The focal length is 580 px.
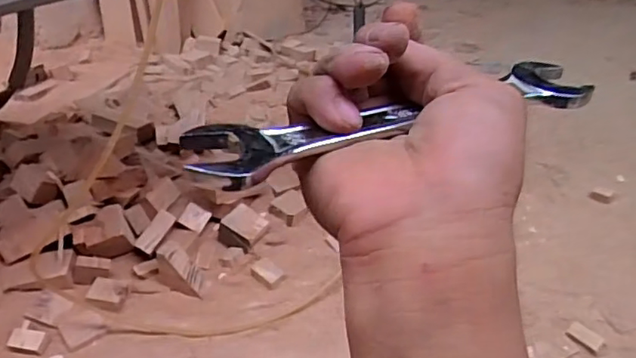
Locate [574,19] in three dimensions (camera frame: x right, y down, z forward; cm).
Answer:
(87.8, -54.7, 199.7)

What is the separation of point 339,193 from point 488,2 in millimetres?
2202

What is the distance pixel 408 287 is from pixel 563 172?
1168 millimetres

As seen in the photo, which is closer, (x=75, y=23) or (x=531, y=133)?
(x=531, y=133)

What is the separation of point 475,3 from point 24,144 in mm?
1693

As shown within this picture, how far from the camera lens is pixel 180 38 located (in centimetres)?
210.3

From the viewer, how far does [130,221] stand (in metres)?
1.143

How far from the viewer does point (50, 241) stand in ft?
3.619

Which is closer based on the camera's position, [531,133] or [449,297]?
[449,297]

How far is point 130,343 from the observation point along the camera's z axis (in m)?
1.003

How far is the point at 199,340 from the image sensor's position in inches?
39.45

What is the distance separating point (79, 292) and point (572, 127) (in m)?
1.211

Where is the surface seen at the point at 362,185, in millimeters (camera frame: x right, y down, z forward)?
(16, 2, 214)

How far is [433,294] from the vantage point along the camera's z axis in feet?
0.669

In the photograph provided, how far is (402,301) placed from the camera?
0.206 meters

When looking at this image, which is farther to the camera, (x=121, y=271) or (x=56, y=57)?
(x=56, y=57)

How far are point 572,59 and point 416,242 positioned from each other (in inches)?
70.38

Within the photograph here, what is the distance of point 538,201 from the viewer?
1232mm

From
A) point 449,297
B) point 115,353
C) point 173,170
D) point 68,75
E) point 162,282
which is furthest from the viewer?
point 68,75

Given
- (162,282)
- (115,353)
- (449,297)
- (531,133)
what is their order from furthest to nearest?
1. (531,133)
2. (162,282)
3. (115,353)
4. (449,297)

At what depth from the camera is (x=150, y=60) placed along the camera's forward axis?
1981mm

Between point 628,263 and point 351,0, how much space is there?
165.1 cm

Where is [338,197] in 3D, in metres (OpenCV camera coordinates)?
(0.008, 0.007, 0.220)
